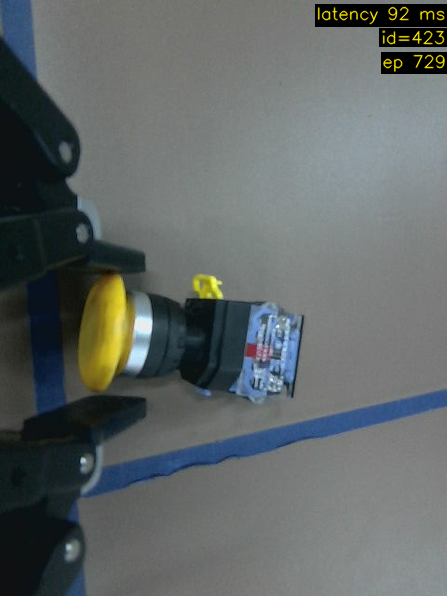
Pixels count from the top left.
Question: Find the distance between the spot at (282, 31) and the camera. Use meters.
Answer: 0.196

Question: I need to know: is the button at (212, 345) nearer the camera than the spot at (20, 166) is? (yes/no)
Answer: No.

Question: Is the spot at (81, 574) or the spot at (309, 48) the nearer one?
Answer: spot at (81, 574)

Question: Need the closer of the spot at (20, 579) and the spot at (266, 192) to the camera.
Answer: spot at (20, 579)

